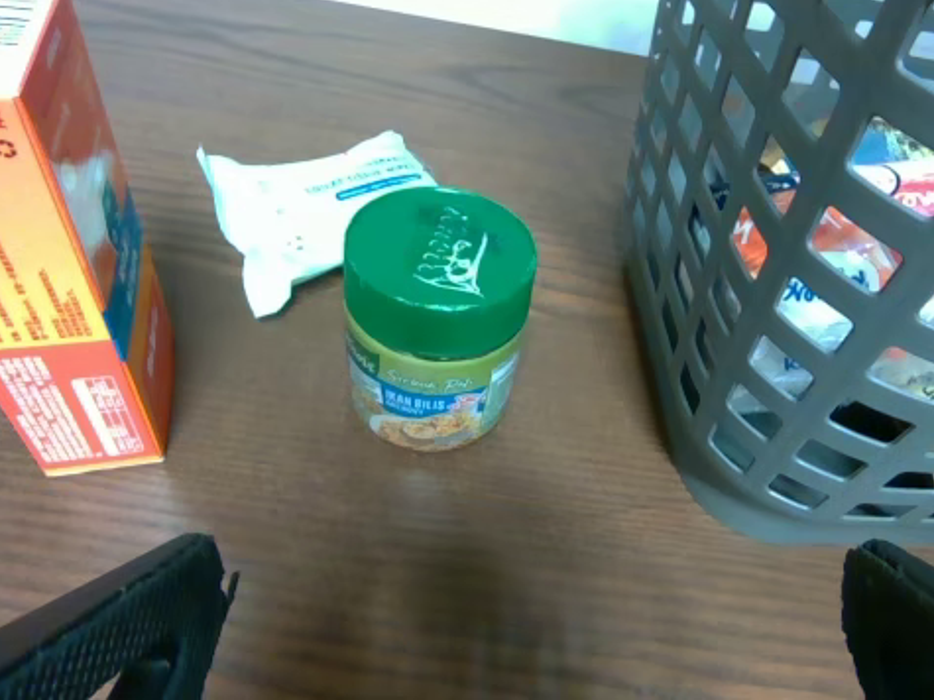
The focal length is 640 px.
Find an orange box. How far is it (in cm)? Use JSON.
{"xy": [24, 250], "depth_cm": 16.0}
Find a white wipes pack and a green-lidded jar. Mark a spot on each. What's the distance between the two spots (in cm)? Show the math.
White wipes pack: pixel (286, 205), depth: about 28.8 cm
Green-lidded jar: pixel (439, 246), depth: about 21.5 cm
Difference in the image plane: about 8.6 cm
Depth difference = 28.8 - 21.5 = 7.3 cm
Total distance = sqrt(difference in the image plane^2 + depth difference^2) = sqrt(8.6^2 + 7.3^2) = 11.3 cm
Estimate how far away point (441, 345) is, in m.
0.207
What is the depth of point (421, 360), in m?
0.213
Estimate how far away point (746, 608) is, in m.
0.234
